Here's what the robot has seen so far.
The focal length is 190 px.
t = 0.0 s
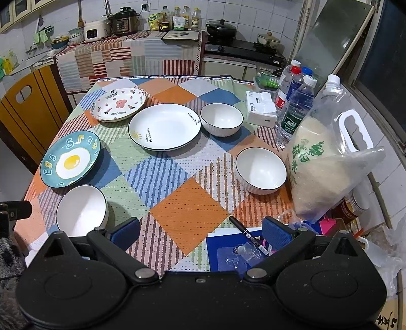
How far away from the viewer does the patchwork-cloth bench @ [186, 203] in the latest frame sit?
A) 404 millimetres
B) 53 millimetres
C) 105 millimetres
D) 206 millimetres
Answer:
A
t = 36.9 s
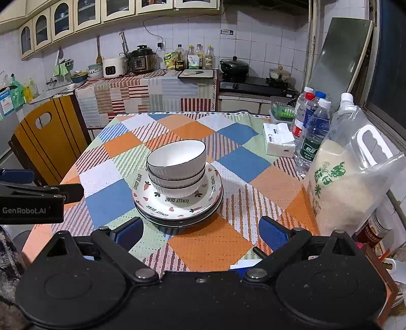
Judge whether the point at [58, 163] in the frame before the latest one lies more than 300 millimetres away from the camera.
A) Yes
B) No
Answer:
A
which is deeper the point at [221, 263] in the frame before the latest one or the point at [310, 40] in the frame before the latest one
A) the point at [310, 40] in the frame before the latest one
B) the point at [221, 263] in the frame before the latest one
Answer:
A
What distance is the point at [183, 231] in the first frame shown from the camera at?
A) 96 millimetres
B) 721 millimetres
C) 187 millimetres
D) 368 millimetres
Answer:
D
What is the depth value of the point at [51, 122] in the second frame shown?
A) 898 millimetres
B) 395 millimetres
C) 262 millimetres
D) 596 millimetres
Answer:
D
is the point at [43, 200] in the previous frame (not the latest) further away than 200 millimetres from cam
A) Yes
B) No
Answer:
A
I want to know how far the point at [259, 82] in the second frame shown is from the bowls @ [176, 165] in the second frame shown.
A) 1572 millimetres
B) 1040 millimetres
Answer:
A
